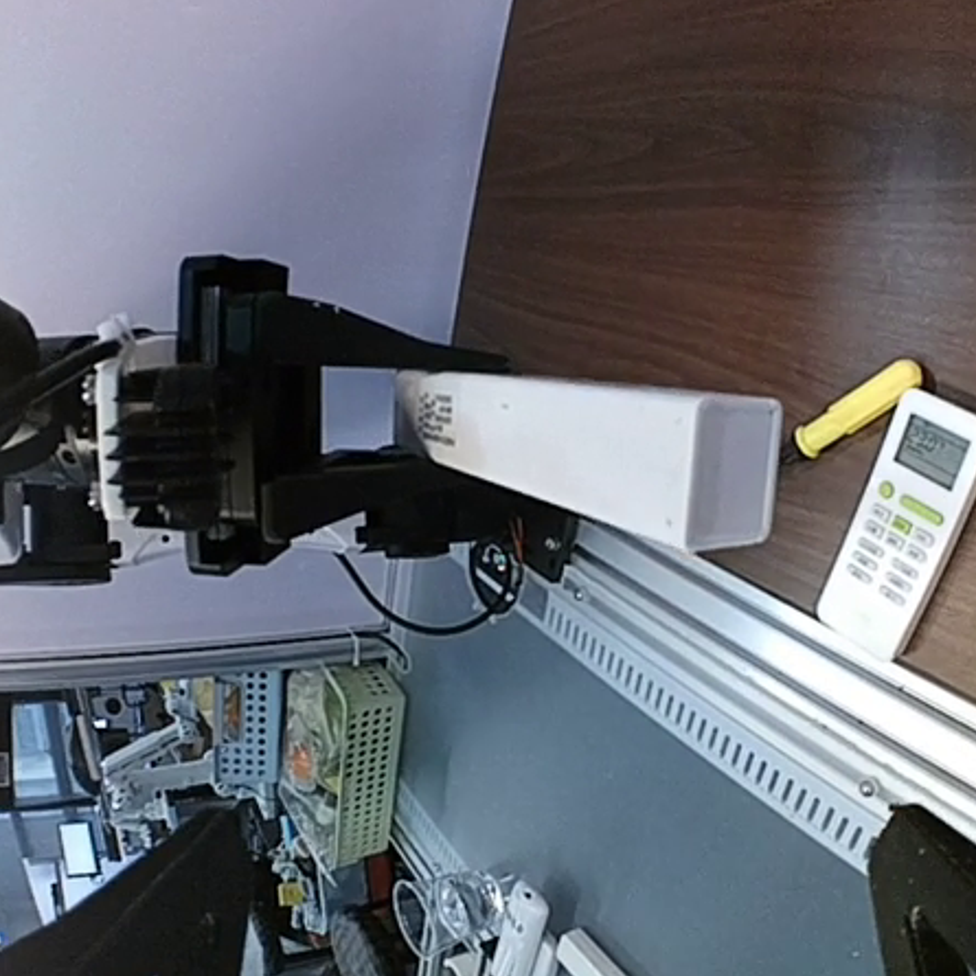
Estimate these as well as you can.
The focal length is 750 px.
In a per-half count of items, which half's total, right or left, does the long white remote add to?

right

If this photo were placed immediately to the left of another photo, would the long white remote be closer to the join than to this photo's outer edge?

yes

